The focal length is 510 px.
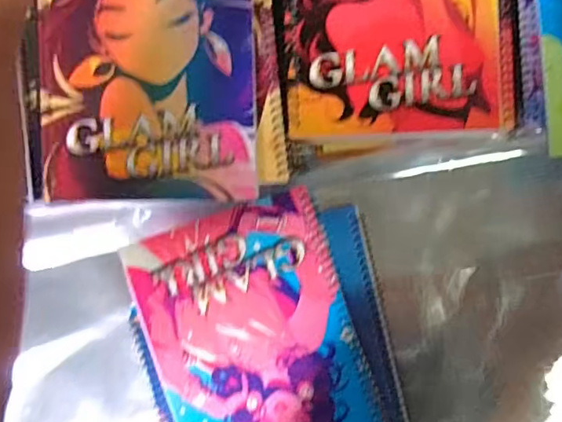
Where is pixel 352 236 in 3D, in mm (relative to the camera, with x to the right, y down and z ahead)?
(59, 22, 409)

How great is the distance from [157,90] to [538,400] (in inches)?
14.80

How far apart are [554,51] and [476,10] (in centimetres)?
6.0

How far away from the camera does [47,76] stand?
0.385 meters

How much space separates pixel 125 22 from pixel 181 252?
0.165 m

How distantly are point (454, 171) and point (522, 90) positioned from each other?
0.275 feet

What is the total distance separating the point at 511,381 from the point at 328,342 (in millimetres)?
160

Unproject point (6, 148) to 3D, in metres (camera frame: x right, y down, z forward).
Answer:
(-0.113, -0.026, 0.237)

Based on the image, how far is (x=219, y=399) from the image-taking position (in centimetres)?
38.5

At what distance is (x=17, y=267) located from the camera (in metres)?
0.277

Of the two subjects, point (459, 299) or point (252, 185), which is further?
point (459, 299)

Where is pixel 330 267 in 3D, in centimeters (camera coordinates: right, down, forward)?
(3.8, 4.2, 37.5)

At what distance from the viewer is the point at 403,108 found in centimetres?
35.2

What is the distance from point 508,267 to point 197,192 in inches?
10.07

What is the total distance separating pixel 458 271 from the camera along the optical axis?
406 millimetres

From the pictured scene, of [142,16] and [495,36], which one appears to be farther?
[142,16]

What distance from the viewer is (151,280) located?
0.396 metres

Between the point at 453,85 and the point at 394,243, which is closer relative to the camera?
the point at 453,85

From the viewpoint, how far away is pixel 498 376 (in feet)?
1.292

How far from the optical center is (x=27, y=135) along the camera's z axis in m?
0.386

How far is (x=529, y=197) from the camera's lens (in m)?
0.399
